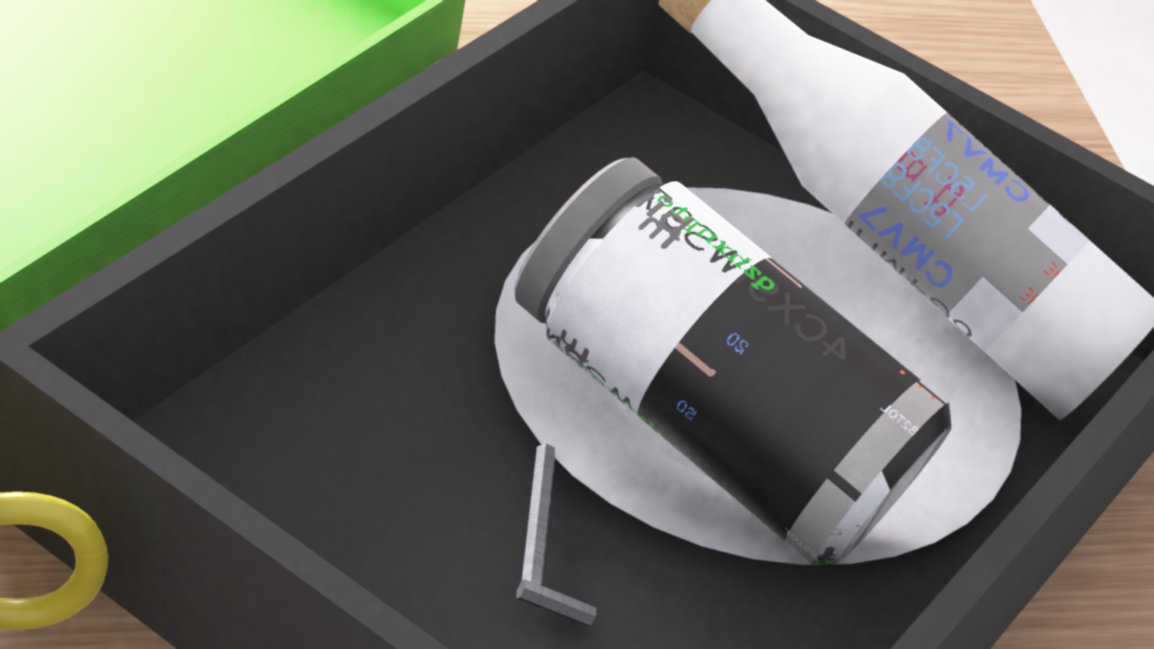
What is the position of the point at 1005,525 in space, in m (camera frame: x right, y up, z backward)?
(0.143, -0.067, -0.747)

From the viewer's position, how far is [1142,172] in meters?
2.253

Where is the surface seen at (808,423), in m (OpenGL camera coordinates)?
(0.078, -0.034, -0.752)

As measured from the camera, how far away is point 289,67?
0.982 m

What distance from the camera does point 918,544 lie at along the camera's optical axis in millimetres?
813

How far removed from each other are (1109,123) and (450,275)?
154.3 cm

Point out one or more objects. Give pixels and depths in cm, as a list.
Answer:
- bottle (934,203): 86.0 cm
- jar (731,359): 76.0 cm

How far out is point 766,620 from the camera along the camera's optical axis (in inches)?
31.25

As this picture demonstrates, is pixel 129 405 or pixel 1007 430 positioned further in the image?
pixel 1007 430

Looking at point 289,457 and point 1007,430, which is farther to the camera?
point 1007,430

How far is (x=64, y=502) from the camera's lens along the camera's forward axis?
0.686 meters

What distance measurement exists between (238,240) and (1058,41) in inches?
68.74

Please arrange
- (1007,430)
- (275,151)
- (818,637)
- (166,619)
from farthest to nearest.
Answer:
(275,151), (1007,430), (818,637), (166,619)

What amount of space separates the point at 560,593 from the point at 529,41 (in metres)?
0.256

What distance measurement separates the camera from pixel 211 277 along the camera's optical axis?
804mm

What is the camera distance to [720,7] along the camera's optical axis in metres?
0.889

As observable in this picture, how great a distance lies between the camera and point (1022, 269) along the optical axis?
85.5 cm

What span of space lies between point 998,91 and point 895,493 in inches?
13.69
